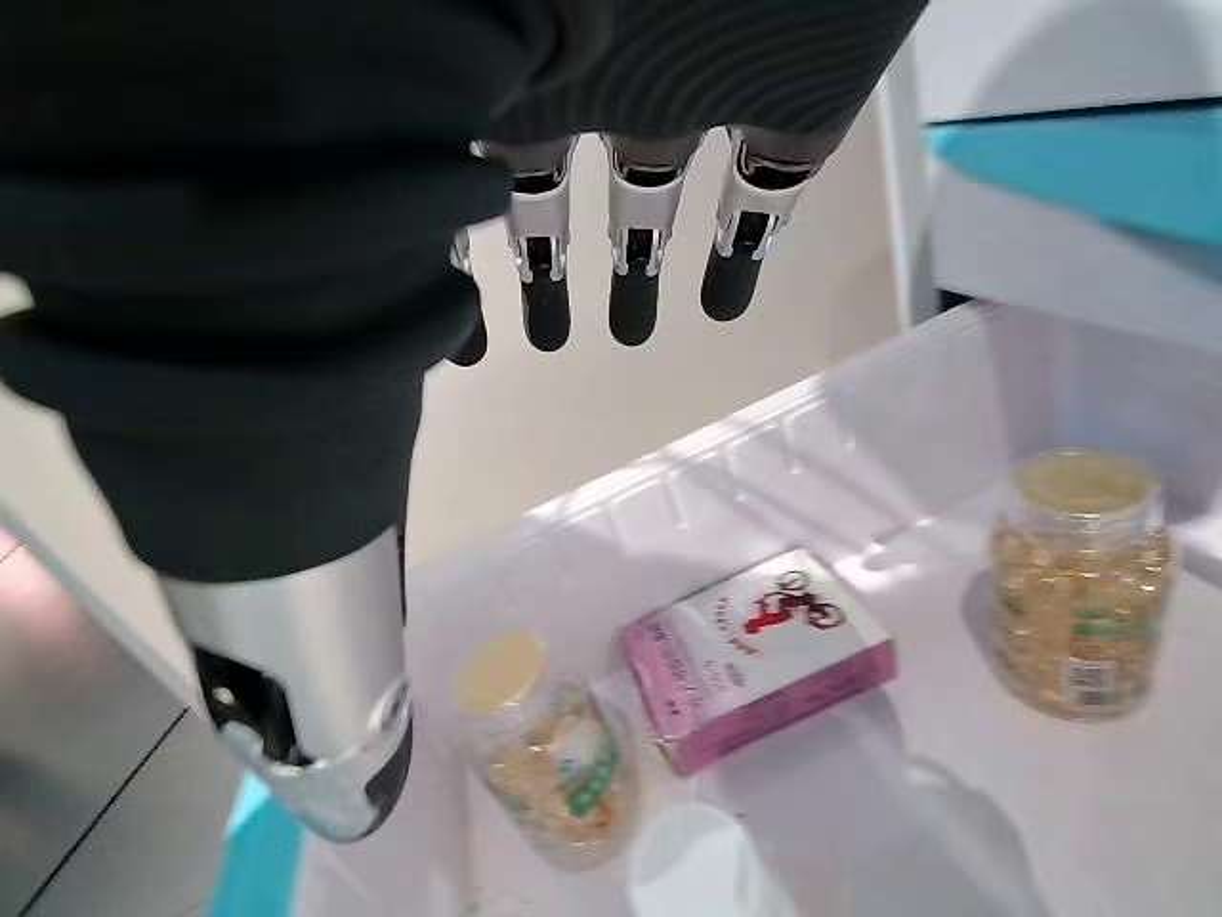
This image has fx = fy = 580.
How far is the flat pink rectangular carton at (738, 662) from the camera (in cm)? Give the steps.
Actual size ≈ 11.0 cm
Endpoints: (642, 708), (857, 606)
Size in pixels = √((857 - 642)² + (708 - 606)²) = 238 px
Distance from the camera = focal length × actual size / size in pixels = 580 × 11.0 / 238 = 26.8 cm
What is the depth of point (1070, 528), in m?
0.20
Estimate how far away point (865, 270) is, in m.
0.56
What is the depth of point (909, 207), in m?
0.30
